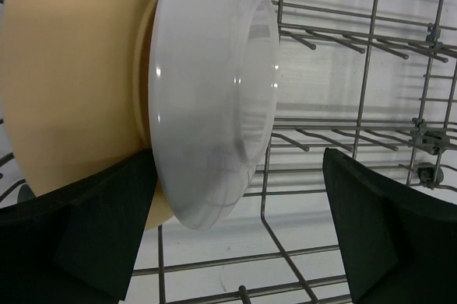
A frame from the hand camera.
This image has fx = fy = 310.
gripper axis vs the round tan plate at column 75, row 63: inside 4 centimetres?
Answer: No
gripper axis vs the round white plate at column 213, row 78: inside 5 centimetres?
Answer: Yes
